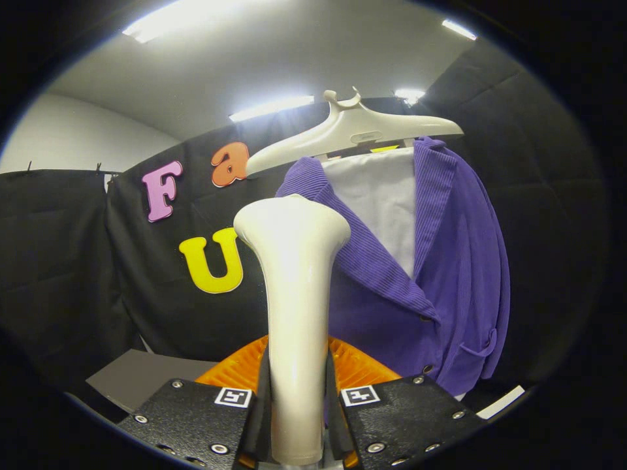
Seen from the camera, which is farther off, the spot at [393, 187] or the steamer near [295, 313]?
The spot at [393, 187], it's more distant.
